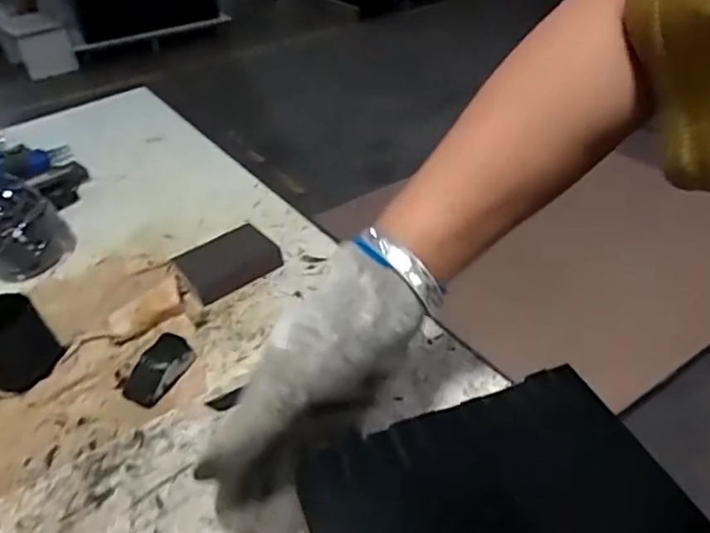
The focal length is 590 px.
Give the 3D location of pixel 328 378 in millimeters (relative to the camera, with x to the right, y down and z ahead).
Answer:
(-13, 56, 297)

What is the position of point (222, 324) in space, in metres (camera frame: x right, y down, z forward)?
(-0.130, 0.056, 0.581)

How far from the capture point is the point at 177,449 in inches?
17.64

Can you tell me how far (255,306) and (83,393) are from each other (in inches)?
6.83

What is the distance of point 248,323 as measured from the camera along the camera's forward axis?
578 mm

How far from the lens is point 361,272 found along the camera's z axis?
30.6 centimetres

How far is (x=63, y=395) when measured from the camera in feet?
1.693

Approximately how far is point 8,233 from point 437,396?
0.490 meters

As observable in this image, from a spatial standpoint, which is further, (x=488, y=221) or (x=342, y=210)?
(x=342, y=210)

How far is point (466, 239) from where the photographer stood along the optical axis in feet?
1.069

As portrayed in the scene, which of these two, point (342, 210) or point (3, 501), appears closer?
point (3, 501)

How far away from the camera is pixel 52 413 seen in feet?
1.644

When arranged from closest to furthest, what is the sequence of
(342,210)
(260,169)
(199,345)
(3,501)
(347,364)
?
(347,364), (3,501), (199,345), (342,210), (260,169)

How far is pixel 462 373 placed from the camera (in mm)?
490

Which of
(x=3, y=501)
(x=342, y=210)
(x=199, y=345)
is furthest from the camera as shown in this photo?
(x=342, y=210)

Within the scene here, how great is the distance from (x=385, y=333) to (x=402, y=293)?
23 millimetres

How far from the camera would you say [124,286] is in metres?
0.624

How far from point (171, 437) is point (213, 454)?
0.646 feet

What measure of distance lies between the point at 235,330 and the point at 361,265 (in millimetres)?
297

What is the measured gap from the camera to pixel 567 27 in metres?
0.318

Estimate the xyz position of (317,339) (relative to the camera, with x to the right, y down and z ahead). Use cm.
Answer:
(-1.9, 3.7, 29.6)

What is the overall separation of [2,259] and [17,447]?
0.272m

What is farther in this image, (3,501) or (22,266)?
(22,266)
